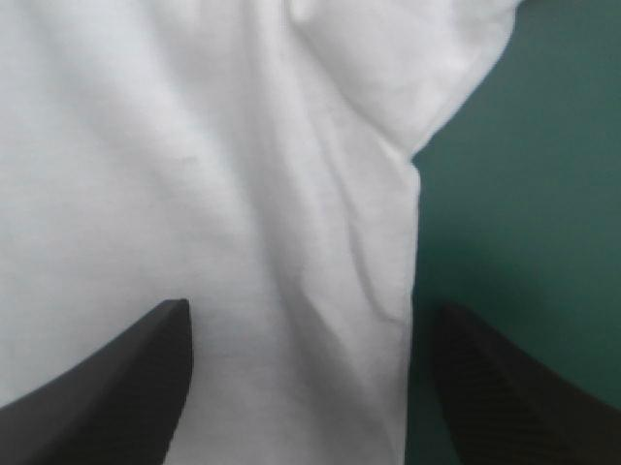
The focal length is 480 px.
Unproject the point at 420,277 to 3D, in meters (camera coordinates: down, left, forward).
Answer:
(0.017, -0.029, 0.124)

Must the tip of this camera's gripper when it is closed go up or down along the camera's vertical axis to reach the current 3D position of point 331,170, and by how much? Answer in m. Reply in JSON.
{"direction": "up", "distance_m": 0.042}

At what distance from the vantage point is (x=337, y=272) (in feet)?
0.41

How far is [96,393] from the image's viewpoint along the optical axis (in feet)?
0.25

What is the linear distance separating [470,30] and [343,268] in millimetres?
66

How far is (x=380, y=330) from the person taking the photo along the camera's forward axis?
0.13 metres

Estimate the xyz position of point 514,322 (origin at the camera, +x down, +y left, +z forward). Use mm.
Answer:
(29, -53, 124)

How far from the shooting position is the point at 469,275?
123 mm

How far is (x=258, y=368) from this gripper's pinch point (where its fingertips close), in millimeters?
21

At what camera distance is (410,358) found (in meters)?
0.13

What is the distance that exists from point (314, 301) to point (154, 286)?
4.3 centimetres

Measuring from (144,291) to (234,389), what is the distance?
0.04m

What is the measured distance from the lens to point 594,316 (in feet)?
0.40

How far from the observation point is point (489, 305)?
12.4 cm

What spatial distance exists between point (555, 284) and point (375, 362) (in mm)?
50

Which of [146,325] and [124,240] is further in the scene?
[124,240]

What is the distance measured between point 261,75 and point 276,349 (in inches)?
2.85

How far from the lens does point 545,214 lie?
119 mm

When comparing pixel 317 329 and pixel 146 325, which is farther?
pixel 317 329

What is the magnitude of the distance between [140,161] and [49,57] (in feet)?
0.11

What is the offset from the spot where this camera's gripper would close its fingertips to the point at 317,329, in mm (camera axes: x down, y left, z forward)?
(0, -1, 6)

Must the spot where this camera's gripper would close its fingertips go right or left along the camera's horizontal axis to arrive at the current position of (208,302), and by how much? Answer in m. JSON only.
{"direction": "left", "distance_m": 0.029}

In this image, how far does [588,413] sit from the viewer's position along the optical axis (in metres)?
0.07

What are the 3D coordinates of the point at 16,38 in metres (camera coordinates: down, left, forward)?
(-0.043, 0.073, 0.120)
